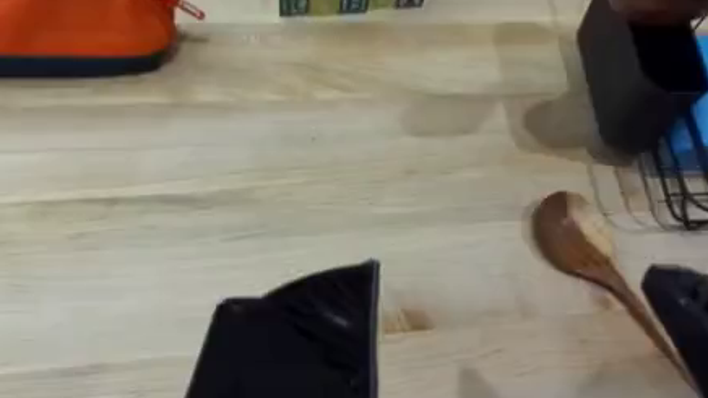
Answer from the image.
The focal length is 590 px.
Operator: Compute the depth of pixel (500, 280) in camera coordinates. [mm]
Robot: 501 mm.
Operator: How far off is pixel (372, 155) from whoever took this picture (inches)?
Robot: 21 in.
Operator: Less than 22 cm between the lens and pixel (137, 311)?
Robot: No.
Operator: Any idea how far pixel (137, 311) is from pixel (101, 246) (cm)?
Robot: 6 cm.
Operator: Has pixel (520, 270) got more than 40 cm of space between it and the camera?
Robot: Yes.
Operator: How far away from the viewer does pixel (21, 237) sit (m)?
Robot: 0.48 m.
